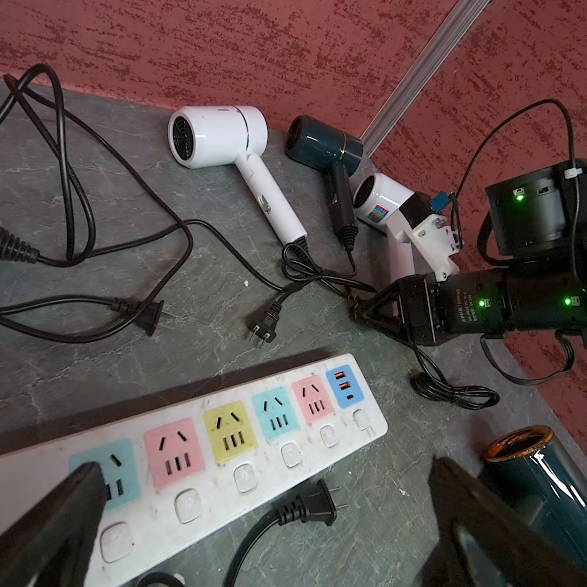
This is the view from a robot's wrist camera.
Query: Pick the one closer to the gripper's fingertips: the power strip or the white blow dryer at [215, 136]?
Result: the power strip
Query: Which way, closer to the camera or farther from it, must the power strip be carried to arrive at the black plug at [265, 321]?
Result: farther
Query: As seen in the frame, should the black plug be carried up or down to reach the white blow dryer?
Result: up
